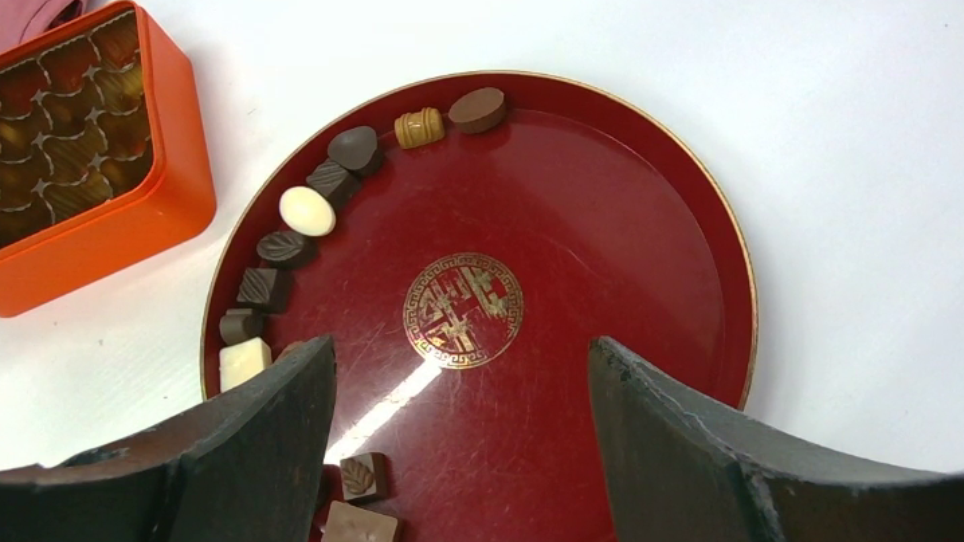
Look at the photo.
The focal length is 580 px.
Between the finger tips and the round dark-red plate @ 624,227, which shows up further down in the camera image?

The finger tips.

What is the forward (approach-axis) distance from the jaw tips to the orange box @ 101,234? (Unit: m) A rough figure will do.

0.17 meters.

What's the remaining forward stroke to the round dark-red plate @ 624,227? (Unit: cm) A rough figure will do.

15 centimeters.

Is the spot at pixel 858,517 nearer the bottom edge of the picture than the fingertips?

Yes.

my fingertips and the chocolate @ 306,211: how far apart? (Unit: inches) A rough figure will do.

9 inches.

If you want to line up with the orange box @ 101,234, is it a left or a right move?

Left.

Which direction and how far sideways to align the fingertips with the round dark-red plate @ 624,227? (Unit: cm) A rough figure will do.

Right 9 centimeters.

